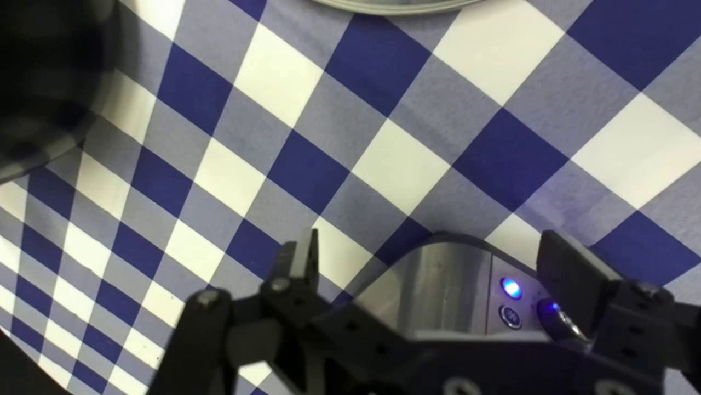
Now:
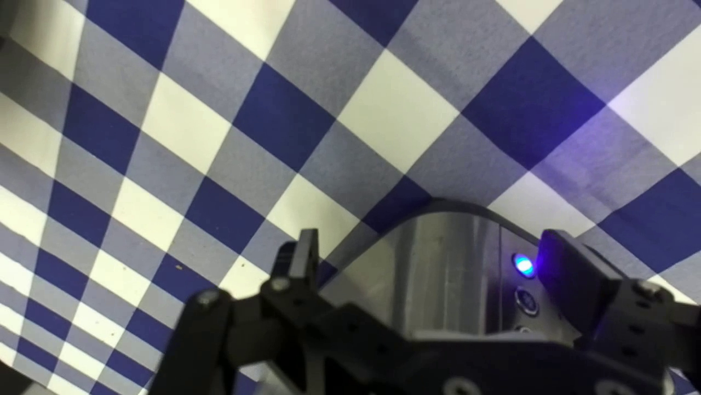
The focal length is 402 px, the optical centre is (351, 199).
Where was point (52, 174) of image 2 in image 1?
[119, 217]
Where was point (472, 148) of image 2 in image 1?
[463, 194]
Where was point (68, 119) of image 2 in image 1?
[136, 173]
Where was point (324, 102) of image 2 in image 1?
[340, 159]
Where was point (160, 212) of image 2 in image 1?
[205, 248]
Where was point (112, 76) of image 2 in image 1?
[173, 140]
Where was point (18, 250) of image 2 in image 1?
[84, 282]
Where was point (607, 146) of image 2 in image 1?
[575, 193]
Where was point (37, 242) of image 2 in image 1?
[100, 275]
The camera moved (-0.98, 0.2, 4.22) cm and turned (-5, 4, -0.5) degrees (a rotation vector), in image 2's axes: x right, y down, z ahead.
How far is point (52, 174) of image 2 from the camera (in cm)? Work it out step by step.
Same point in image 1: (119, 217)
Lens distortion: small
Without the rotation = (119, 217) rotated by (5, -4, 0.5) degrees = (80, 180)
Shift in x = 80 - 52 = 28 px
Pixels from centre = 80 - 351 = -271 px
Depth = (focal length × move right - pixels from centre × move ahead) / shift = (402 × (-0.98) - (-271) × 4.22) / 28 = (-393.96 - (-1143.62)) / 28 = 749.66 / 28 = 26.8 cm
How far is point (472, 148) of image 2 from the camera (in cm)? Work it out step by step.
Same point in image 1: (463, 194)
Lens distortion: small
Without the rotation = (463, 194) rotated by (5, -4, 0.5) degrees = (434, 160)
Shift in x = 434 - 472 = -38 px
Pixels from centre = 434 - 351 = 83 px
Depth = (focal length × move right - pixels from centre × move ahead) / shift = (402 × (-0.98) - 83 × 4.22) / (-38) = (-393.96 - 350.26) / (-38) = -744.22 / (-38) = 19.6 cm
